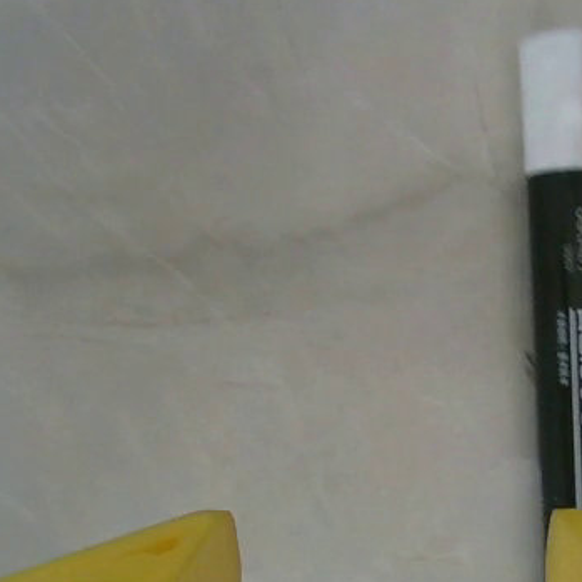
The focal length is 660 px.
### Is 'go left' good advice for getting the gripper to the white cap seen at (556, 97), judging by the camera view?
No

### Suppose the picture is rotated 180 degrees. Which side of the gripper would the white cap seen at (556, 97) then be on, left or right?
Left

